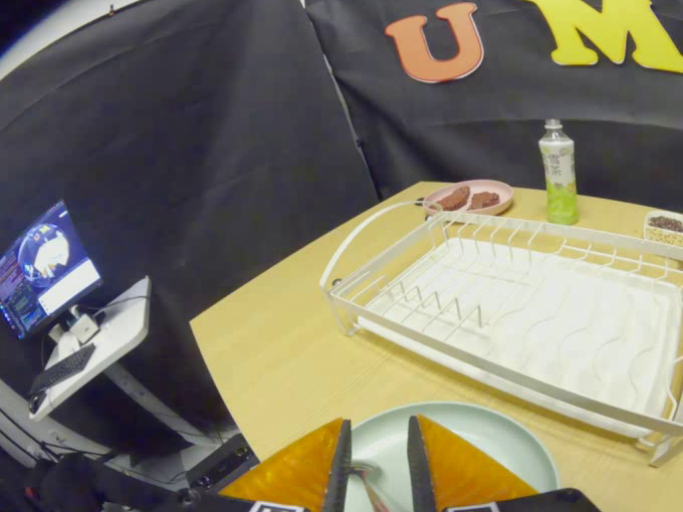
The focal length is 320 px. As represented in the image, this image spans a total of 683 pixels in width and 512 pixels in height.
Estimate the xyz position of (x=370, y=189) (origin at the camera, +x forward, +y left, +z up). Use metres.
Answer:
(1.123, -0.095, 0.272)

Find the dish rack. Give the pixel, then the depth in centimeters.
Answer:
[528,316], 30.9 centimeters

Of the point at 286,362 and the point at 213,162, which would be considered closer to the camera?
the point at 286,362

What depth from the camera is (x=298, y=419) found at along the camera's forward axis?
28.5cm

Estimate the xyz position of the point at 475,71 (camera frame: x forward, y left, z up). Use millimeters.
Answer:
(660, -318, 574)

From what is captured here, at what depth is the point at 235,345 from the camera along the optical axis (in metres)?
0.442

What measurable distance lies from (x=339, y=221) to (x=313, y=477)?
1034mm

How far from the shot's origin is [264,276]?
641mm

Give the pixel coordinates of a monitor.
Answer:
(41, 269)

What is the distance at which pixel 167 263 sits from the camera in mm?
835

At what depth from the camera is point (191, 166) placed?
80.5 centimetres

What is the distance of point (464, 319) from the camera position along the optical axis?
33.6 cm

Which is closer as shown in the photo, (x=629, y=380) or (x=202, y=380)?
(x=629, y=380)

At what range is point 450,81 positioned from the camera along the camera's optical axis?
2.399 ft

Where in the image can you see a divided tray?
(681, 228)

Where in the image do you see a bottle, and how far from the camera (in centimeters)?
[558,174], 42.6 centimeters

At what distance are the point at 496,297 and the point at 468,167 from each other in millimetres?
628

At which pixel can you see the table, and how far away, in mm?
(277, 346), 409 mm

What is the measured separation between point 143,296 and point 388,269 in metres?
0.676

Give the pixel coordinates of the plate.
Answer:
[483,442]

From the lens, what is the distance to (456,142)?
0.834 meters

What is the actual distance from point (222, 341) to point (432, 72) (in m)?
0.911

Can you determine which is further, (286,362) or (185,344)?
(185,344)
